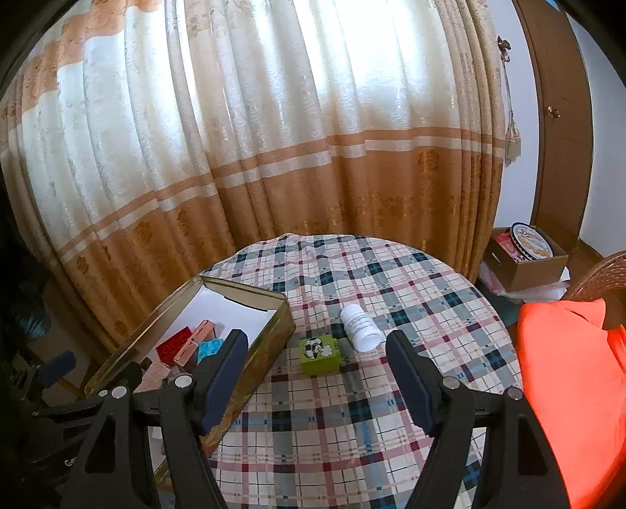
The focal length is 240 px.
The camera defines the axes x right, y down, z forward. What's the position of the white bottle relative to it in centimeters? 5.0, 6.3, 25.7
